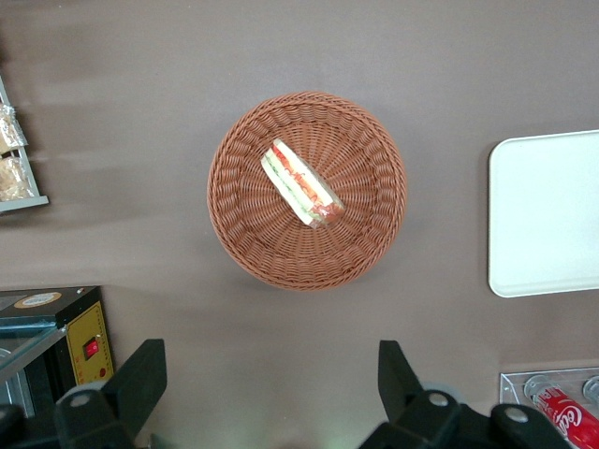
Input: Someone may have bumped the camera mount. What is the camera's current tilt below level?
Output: 79 degrees
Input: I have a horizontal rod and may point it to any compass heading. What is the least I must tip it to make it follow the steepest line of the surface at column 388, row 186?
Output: 63 degrees
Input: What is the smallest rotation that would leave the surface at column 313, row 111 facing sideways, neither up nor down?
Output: 26 degrees
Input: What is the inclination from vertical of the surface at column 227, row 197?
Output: 30 degrees
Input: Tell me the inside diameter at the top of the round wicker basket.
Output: 0.27 meters
